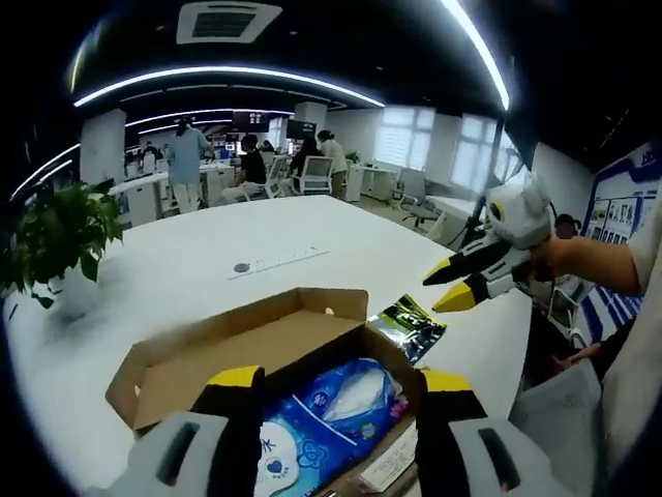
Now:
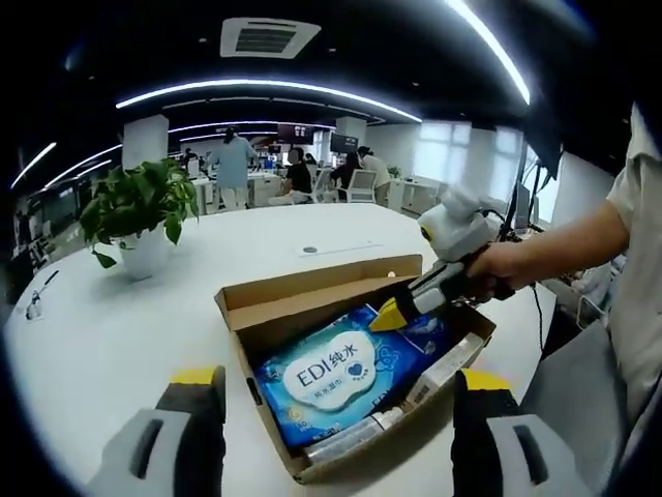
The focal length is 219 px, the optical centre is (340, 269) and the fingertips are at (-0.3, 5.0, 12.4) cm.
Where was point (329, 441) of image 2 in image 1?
out of view
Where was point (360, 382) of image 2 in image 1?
[281, 480]
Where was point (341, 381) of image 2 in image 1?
[260, 480]
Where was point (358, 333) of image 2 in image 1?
[276, 426]
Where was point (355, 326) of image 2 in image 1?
[272, 417]
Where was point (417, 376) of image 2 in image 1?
[349, 473]
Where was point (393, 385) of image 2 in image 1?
[321, 483]
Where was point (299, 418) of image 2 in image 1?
out of view
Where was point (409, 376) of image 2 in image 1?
[338, 473]
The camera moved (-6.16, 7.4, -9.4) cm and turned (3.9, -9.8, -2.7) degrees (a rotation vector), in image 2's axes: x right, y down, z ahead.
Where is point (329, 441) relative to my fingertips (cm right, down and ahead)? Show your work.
Match in image 1: out of view, so can't triangulate
Depth ~ 15.9 cm
Right of the camera ~ -1.1 cm
Down from the camera ~ 16.2 cm
Offset = (right, down, depth) - fingertips = (-1.1, 16.2, 15.9) - (-0.3, 5.0, 12.4) = (-0.8, 11.2, 3.5) cm
Would closing now pinch that exact spot? no
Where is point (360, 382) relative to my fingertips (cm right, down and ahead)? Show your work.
Match in image 1: (281, 480)
Lens distortion: too large to triangulate
Depth ~ 21.5 cm
Right of the camera ~ 2.1 cm
Down from the camera ~ 12.3 cm
Offset = (right, down, depth) - fingertips = (2.1, 12.3, 21.5) - (-0.3, 5.0, 12.4) = (2.4, 7.3, 9.1) cm
Would closing now pinch that exact spot? no
